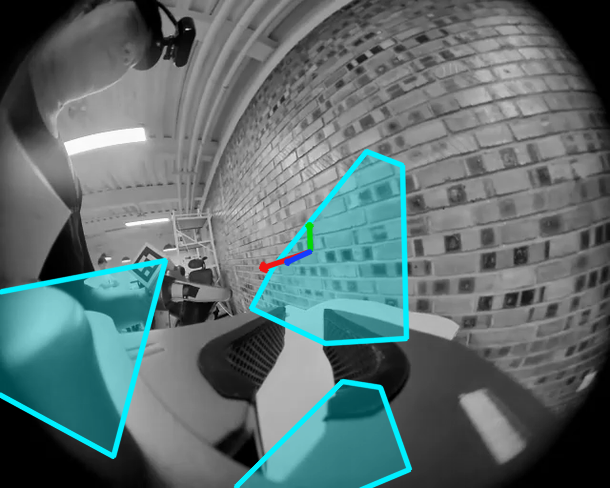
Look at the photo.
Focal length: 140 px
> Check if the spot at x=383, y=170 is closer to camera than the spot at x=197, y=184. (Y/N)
Y
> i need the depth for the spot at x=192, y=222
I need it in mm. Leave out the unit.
2120
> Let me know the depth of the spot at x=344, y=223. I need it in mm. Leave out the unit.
498
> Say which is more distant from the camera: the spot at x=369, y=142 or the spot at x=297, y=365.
spot at x=369, y=142
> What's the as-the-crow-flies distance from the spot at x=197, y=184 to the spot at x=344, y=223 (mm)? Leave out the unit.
3508
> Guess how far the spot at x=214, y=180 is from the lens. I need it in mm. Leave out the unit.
1818
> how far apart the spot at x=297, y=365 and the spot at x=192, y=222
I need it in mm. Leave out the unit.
2805
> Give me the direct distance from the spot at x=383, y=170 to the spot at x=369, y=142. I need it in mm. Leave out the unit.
106
